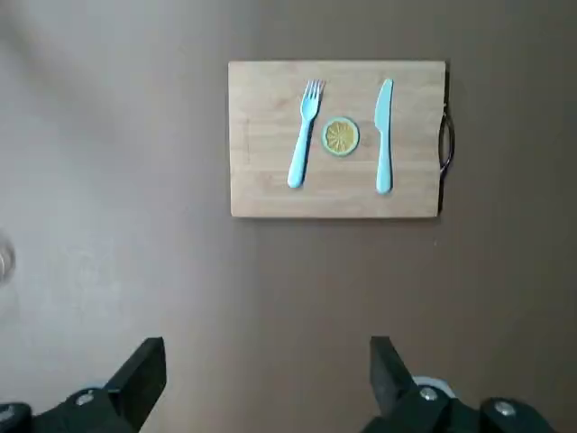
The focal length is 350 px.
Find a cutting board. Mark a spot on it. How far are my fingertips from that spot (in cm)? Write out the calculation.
Where the fingertips would meet: pixel (270, 340), depth ≈ 15.6 cm
Cutting board: pixel (265, 89), depth ≈ 54.3 cm
Forward = object depth - fingertip depth = 54.3 - 15.6 = 38.7 cm
Right of the fingertips ≈ -2.9 cm
Down from the fingertips ≈ -25.4 cm
Total distance = sqrt(forward^2 + right^2 + down^2) = sqrt(38.7^2 + (-2.9)^2 + (-25.4)^2) = 46.4 cm
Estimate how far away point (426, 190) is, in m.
0.559
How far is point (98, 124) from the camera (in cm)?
56.3
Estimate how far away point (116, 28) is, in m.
0.543
